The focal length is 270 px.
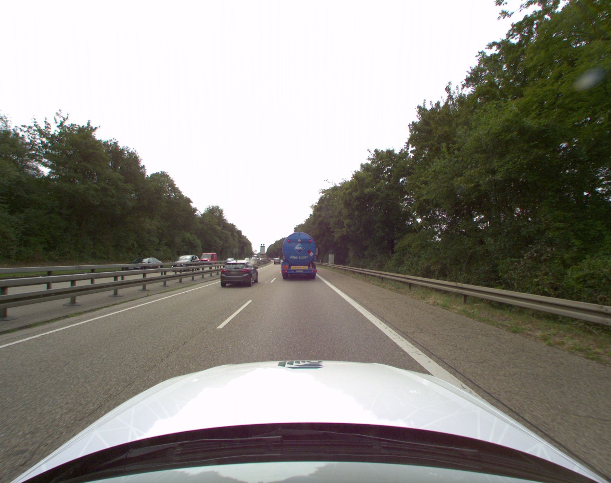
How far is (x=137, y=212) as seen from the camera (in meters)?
40.7

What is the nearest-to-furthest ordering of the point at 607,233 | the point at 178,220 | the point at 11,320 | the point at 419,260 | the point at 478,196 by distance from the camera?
the point at 11,320, the point at 607,233, the point at 478,196, the point at 419,260, the point at 178,220

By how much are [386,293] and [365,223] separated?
15533mm

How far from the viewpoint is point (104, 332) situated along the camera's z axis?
5.48 metres

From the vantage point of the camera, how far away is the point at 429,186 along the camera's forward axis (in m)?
12.6

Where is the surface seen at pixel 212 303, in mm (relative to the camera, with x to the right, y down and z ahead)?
(-3169, 2104, 9048)

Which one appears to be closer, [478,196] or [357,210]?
[478,196]

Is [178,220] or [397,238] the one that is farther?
[178,220]

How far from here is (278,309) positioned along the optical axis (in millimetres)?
7980

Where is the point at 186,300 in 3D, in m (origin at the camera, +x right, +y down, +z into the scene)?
(-4.46, 2.18, 9.90)

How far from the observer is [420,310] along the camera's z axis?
7842mm

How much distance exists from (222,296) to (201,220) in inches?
2772

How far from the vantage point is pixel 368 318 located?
687cm

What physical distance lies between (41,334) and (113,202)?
31387 millimetres

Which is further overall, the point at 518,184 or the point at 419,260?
the point at 419,260

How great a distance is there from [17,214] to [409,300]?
33291 mm

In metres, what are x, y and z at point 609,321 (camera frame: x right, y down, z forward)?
(4.81, 1.26, 4.42)

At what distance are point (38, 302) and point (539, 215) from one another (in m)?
15.0

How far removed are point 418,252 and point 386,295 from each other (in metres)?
9.30

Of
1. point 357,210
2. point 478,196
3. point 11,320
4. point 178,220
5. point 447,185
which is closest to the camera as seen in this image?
point 11,320

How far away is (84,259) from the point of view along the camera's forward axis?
1189 inches

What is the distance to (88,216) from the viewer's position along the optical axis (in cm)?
3108

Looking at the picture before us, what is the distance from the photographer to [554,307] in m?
5.40
